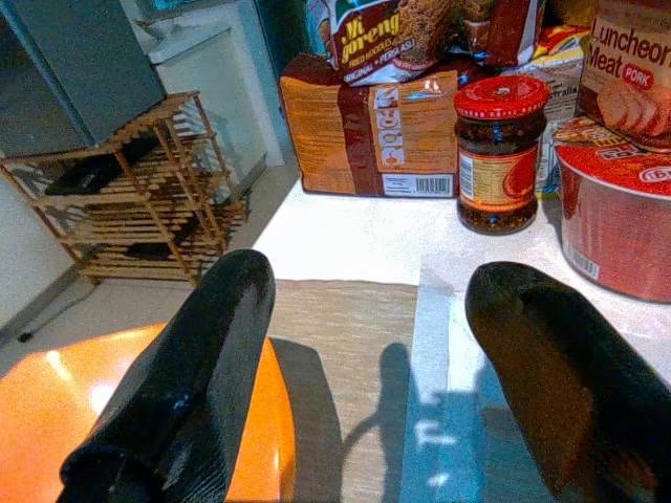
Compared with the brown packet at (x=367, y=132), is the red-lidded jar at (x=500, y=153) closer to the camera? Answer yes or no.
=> yes
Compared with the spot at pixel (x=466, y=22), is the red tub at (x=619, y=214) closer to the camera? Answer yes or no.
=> yes
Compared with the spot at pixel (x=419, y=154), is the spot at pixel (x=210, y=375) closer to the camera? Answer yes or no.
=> yes
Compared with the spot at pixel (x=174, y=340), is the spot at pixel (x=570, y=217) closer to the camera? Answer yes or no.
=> no
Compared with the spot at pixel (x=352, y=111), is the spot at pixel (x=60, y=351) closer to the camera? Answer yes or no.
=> yes
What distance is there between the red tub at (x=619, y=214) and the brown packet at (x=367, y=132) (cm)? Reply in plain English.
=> Just about 19.7 centimetres.
